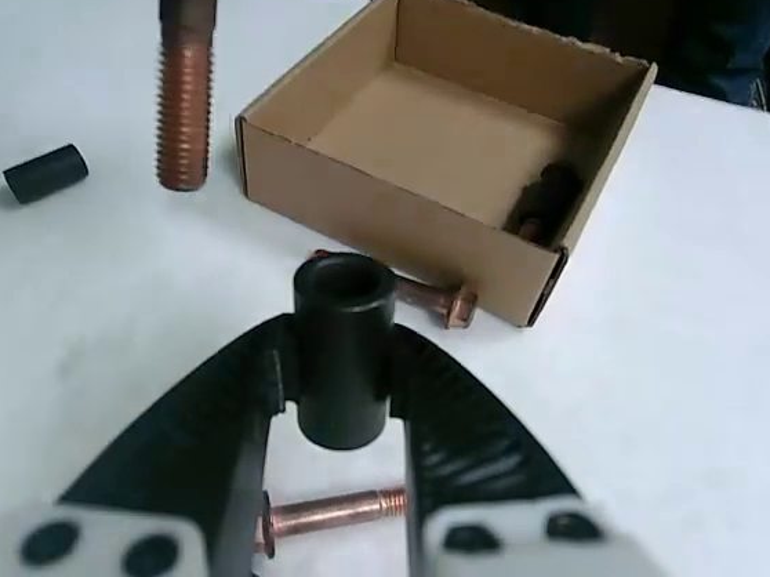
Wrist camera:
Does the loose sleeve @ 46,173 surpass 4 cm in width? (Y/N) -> N
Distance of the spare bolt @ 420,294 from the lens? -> roughly 26.8 cm
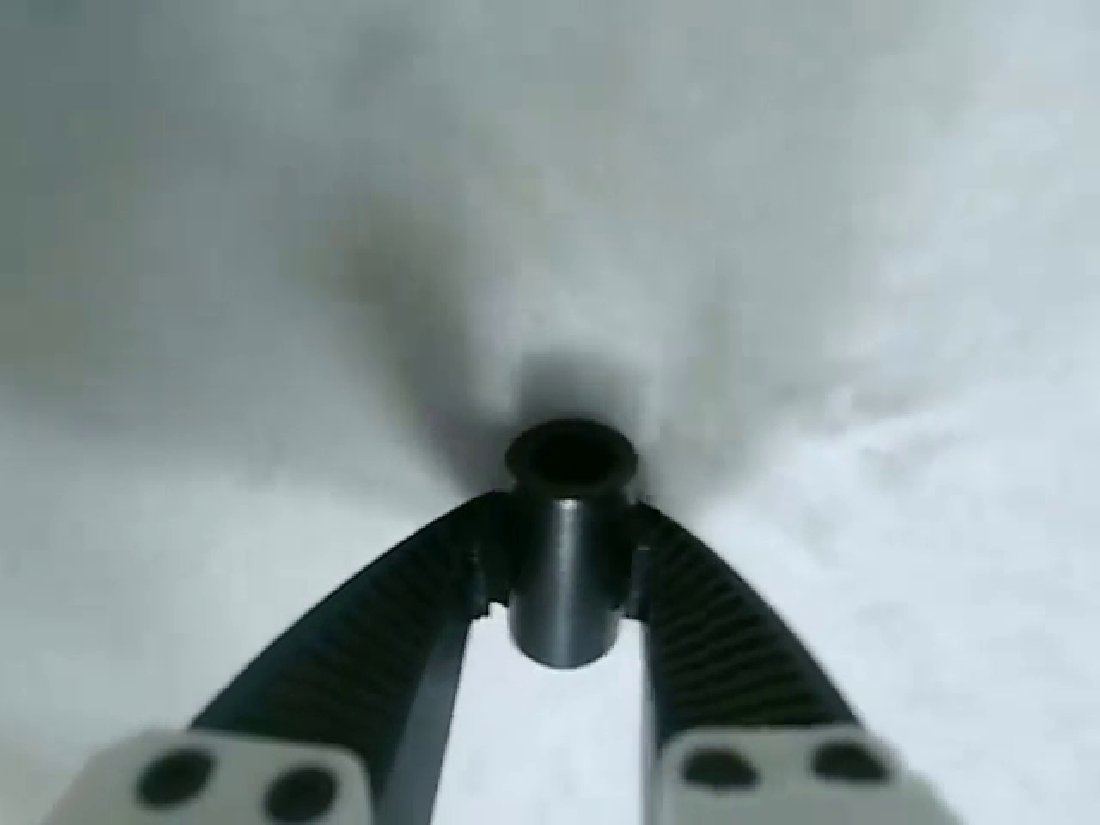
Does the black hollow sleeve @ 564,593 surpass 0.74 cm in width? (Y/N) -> Y
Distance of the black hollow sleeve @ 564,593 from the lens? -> roughly 12.0 cm
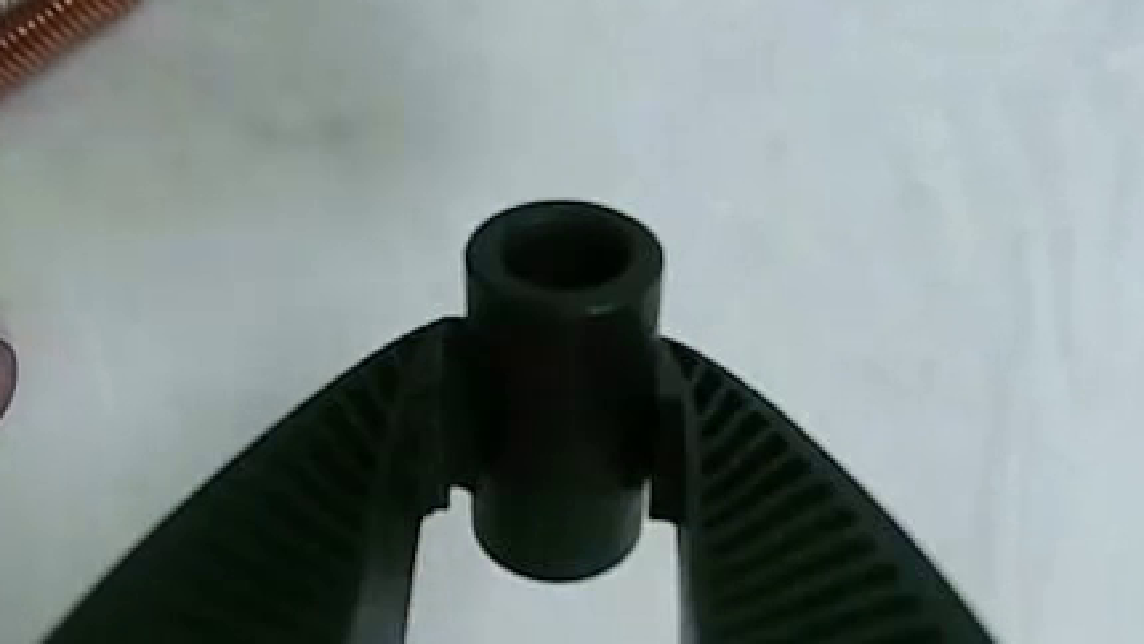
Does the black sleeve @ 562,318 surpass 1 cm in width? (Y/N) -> Y
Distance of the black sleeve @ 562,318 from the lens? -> roughly 11.6 cm
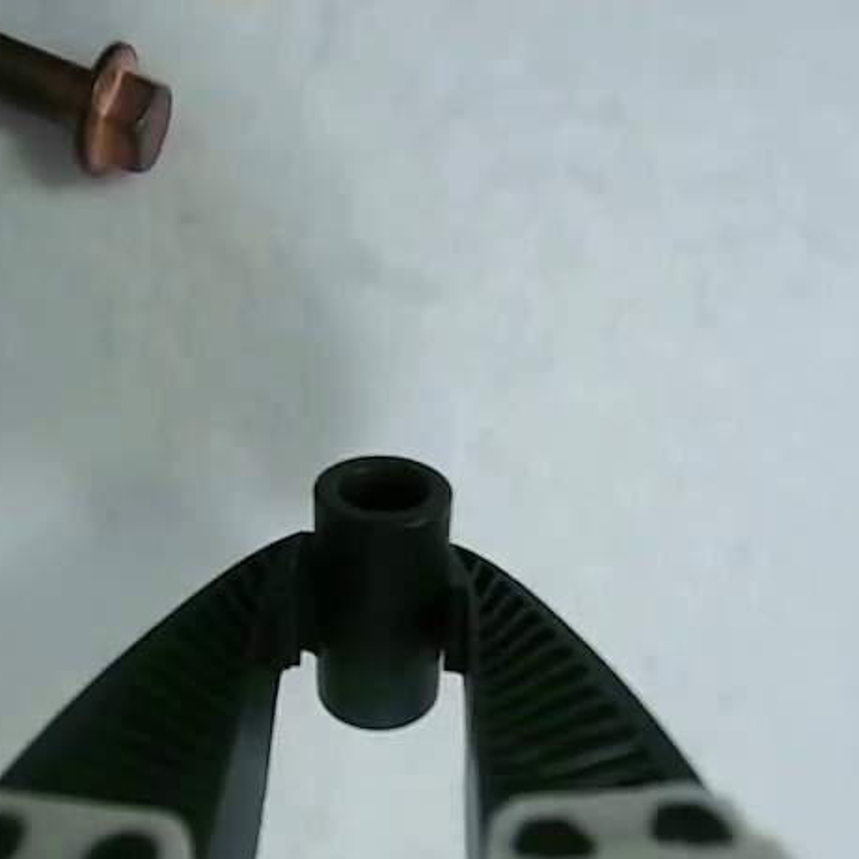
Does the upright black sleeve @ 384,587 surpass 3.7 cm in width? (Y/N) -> N
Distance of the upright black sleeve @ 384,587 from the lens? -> roughly 11.5 cm
